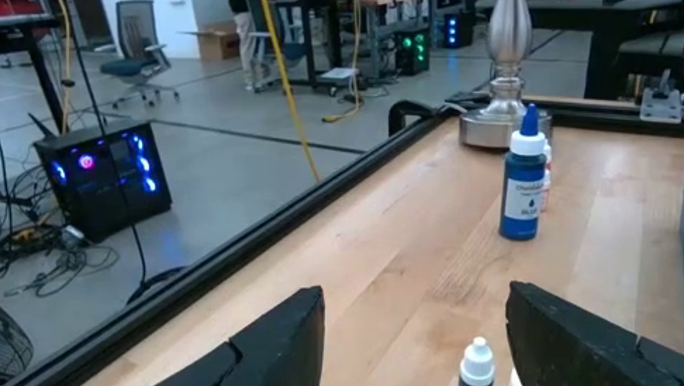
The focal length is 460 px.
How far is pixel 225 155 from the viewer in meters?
2.561

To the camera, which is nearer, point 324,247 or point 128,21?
point 324,247

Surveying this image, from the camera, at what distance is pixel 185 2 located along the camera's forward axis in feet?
14.147

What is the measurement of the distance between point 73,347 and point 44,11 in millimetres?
2311

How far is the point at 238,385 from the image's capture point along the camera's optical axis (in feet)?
0.199

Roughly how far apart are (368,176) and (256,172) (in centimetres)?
182.8

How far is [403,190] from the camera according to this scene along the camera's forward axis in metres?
0.500

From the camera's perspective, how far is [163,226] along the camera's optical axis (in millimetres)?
1891

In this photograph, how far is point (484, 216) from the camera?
1.416 ft

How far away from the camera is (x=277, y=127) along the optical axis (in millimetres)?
2898

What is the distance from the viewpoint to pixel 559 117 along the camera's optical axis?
65.7cm

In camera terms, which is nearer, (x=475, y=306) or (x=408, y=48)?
(x=475, y=306)

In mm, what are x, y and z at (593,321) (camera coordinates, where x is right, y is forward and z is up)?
(45, 77, -23)

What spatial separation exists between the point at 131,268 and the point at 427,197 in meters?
1.496

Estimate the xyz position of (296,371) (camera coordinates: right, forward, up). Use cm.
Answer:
(-0.8, 7.9, -3.1)

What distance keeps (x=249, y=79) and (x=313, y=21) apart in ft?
2.151

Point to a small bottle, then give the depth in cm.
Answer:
[477, 379], 22.7 cm

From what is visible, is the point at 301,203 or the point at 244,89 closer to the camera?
the point at 301,203
